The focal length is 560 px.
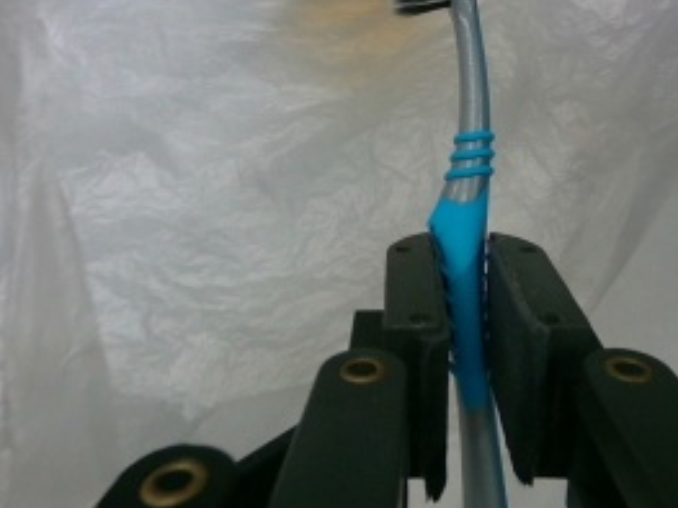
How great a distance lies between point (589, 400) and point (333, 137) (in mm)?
208

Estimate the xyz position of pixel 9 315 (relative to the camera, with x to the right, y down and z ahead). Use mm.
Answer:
(-128, 24, 239)

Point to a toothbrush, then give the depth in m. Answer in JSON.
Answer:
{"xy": [465, 192], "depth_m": 0.091}

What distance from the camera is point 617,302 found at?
0.203m

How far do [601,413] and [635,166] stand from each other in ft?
0.664

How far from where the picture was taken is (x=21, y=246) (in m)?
0.252

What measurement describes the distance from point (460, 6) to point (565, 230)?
149 millimetres

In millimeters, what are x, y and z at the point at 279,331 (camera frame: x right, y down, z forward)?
(-22, 29, 219)

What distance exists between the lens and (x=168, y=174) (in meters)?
0.258

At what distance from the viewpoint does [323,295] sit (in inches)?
8.76

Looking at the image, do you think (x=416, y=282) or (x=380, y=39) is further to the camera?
(x=380, y=39)

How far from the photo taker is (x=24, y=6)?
12.55 inches

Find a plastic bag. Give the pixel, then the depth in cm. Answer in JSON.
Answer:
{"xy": [153, 192], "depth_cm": 25.4}

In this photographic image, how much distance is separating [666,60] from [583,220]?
0.100 meters

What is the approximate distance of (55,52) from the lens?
0.301m

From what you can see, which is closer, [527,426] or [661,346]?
[527,426]

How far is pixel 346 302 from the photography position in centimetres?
21.9

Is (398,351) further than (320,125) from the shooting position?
No

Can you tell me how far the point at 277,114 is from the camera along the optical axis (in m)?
0.266
